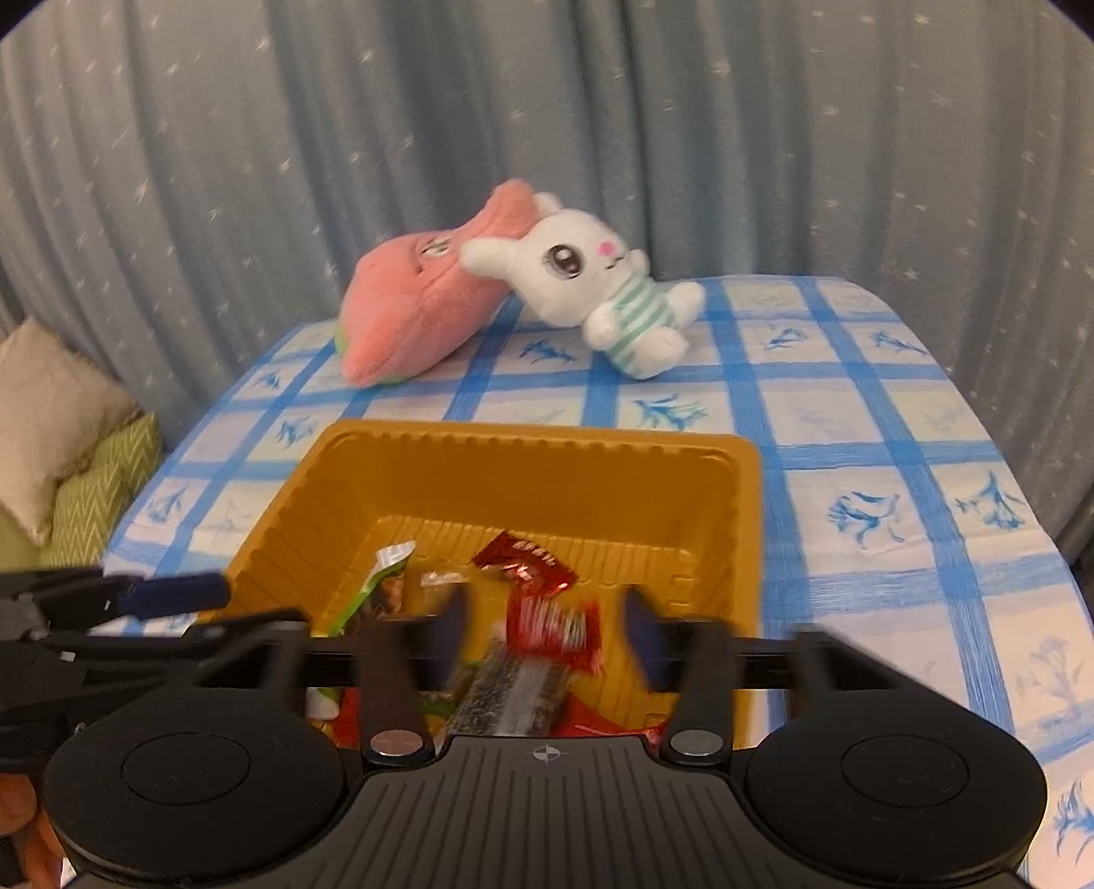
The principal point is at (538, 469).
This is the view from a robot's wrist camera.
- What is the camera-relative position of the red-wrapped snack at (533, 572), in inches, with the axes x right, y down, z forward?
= (-0.3, 2.2, 10.9)
